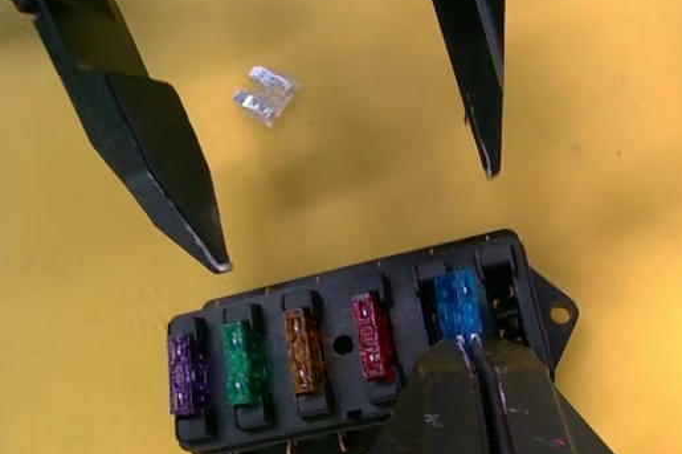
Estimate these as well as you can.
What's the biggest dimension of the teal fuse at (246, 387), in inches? ~0.7 inches
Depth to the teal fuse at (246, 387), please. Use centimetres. ~11.8 centimetres
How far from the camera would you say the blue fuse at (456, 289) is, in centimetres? ~11.7 centimetres
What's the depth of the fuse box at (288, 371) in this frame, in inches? ~4.9 inches
